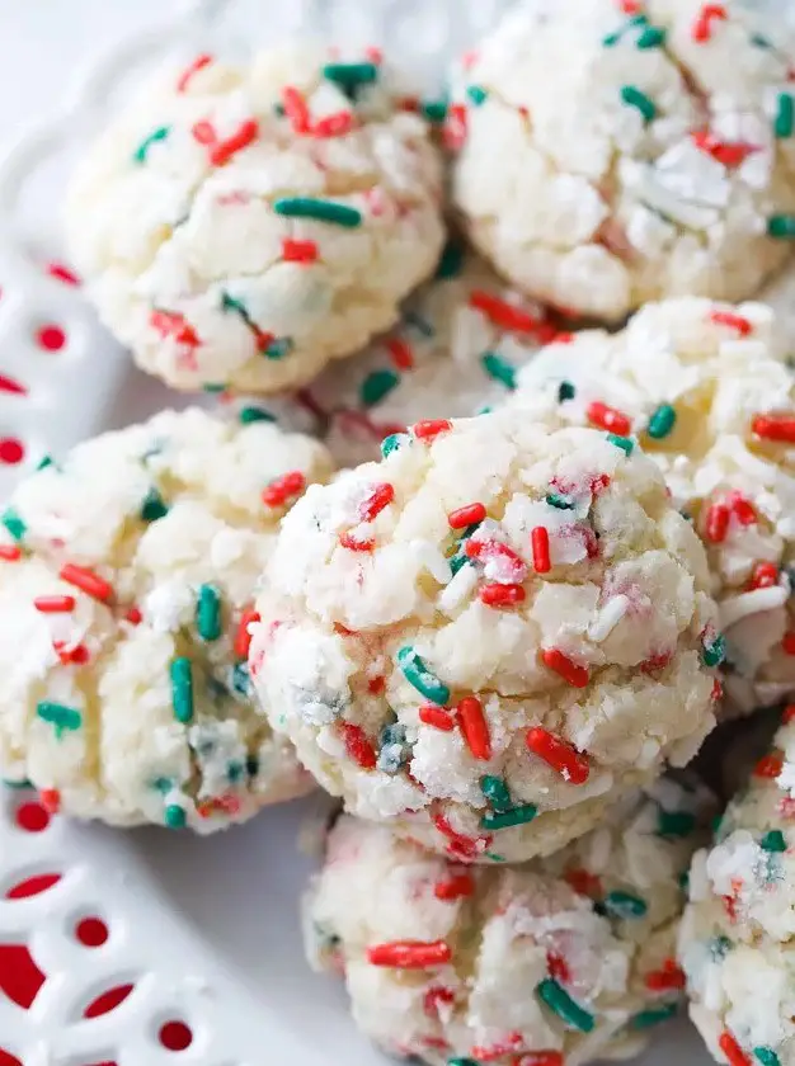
How distant is the red jimmie sprinkle @ [410, 954] from the green sprinkle @ [318, 211]? approx. 8.0 centimeters
Judging from the image, how far is point [732, 122] from the cookie dough ball @ [489, 632]? approx. 7.2 centimeters
Do you think the green sprinkle @ [318, 211] or the cookie dough ball @ [489, 632] is closer to the camera? the cookie dough ball
Depth reading at the red jimmie sprinkle @ [410, 954]? approx. 20.4 centimeters
Could you tell me how far apart point [669, 244] and point [749, 427] really are? approx. 2.8 centimeters
Camera distance of point [749, 427]? approx. 20.4 centimeters
Point [732, 122]: more than 16 centimeters from the lens or not? Write 1 for yes and 0 for no. 1
How much distance separates the camera from point [669, 244]? approx. 22.2 centimeters
